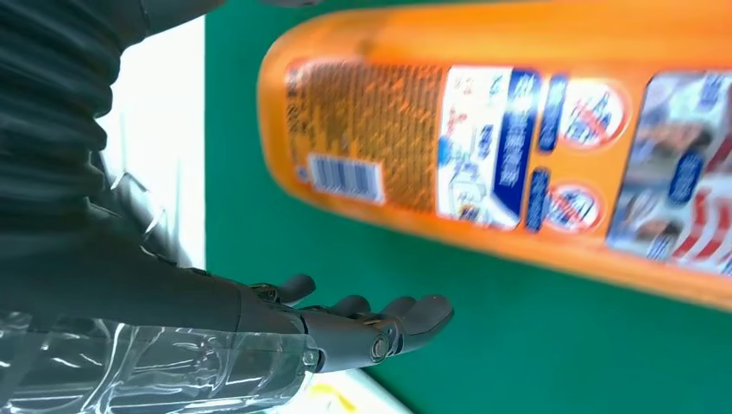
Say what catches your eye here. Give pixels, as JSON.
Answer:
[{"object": "bottle", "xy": [518, 147]}]

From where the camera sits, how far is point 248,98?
0.26 meters

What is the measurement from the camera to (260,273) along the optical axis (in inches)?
11.31
